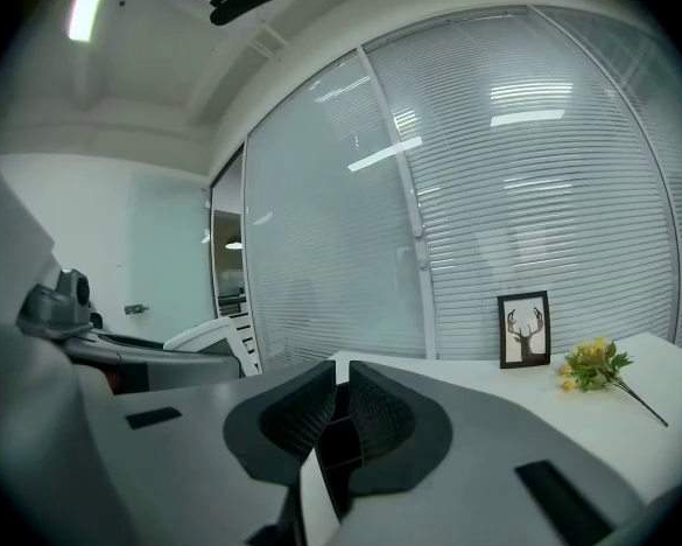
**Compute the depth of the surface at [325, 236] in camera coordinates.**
About 30.9in

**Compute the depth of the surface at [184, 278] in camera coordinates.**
About 62.2in

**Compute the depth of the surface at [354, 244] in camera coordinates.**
About 27.7in

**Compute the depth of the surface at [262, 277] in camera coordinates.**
About 42.9in

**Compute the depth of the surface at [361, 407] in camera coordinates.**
About 3.4in

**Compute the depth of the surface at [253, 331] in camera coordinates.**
About 46.3in

